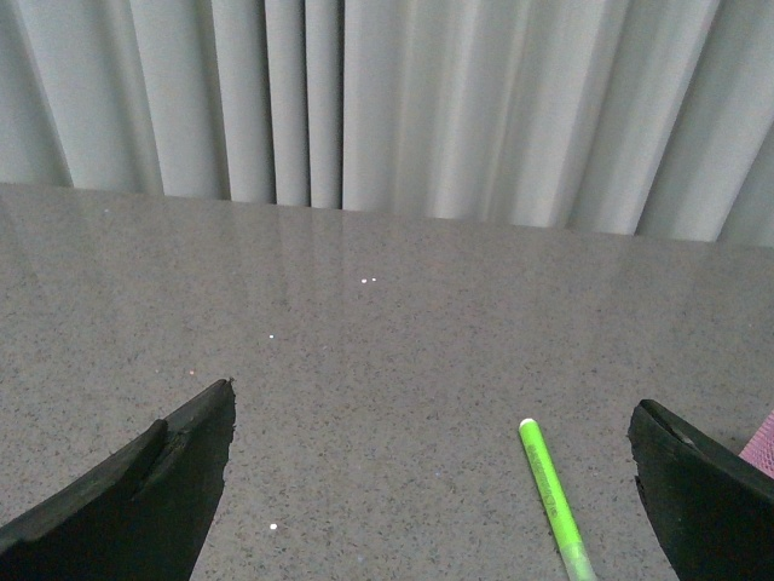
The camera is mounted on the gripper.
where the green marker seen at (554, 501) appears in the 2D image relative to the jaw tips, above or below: below
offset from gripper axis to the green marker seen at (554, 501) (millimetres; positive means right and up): [102, -204]
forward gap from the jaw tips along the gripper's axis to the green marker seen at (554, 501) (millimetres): 128
